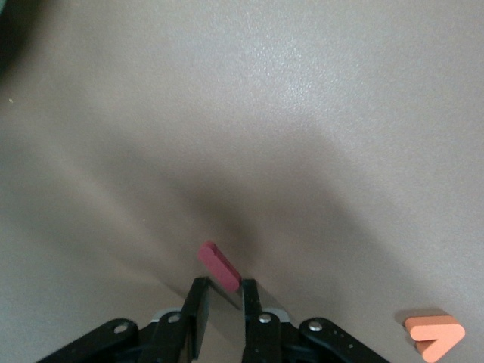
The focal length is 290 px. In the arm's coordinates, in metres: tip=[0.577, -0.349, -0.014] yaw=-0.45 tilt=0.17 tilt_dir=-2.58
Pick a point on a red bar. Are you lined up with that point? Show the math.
Red bar: pixel (218, 263)
Spot straight below the gripper: (225, 295)
Error right in the picture ≈ -0.001 m
Error up in the picture ≈ 0.025 m
Picture right, in the arm's axes = (cos(yaw), sin(yaw)) = (cos(-0.45), sin(-0.45)) = (0.900, -0.435)
Picture up, in the arm's axes = (-sin(yaw), cos(yaw)) = (0.435, 0.900)
Move = error right × picture right + error up × picture up = -0.001 × (0.900, -0.435) + 0.025 × (0.435, 0.900) = (0.010, 0.023) m
Goal = tip + move = (0.577, -0.349) + (0.010, 0.023) = (0.587, -0.326) m
Distance to move = √(0.010² + 0.023²) = 0.025 m
Lined up (within 0.02 m)? 0.025 ≥ 0.02, so no
